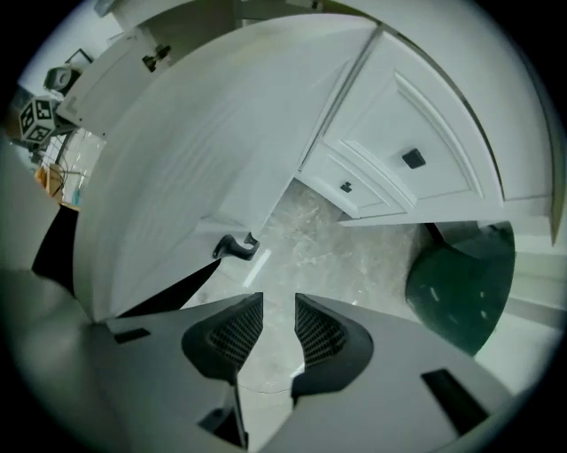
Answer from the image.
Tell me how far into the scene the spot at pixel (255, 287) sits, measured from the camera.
70.3 cm.
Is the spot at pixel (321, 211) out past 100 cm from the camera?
no
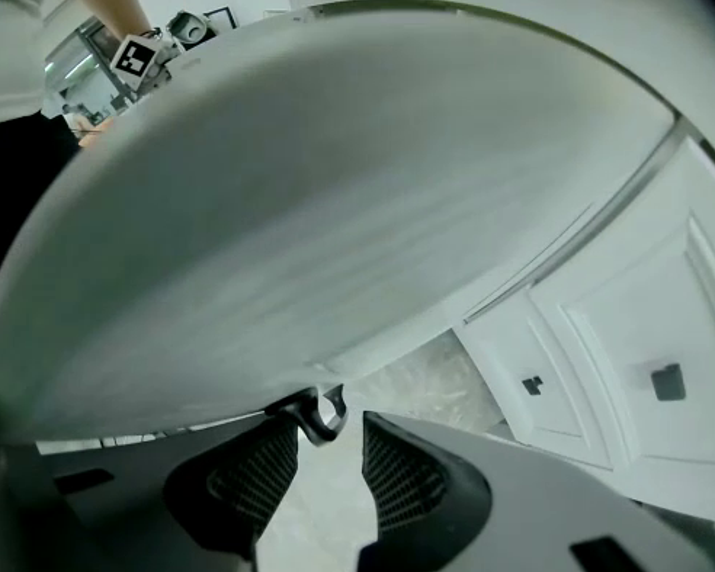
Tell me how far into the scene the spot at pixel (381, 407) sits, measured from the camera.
59.4 cm.
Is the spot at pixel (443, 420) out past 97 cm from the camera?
no
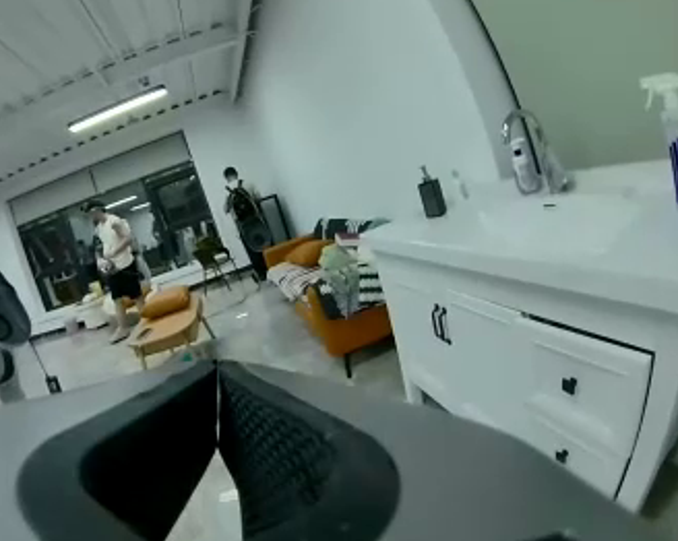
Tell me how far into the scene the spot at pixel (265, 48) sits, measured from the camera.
254.4 cm.
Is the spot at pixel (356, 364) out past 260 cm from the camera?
no
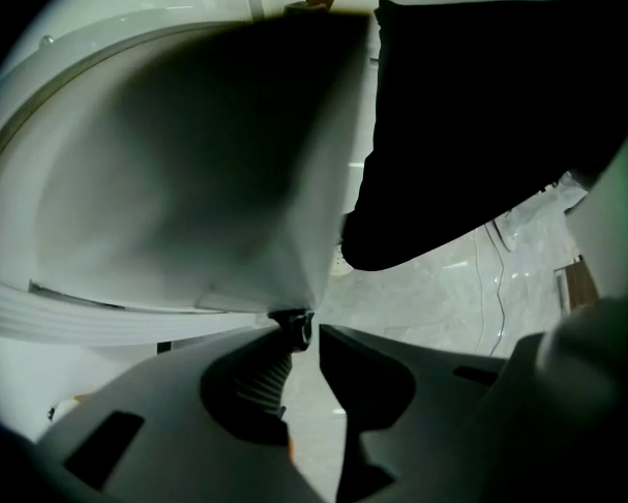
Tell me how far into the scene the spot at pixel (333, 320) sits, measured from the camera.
61.6 cm.
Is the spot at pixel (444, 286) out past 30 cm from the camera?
yes
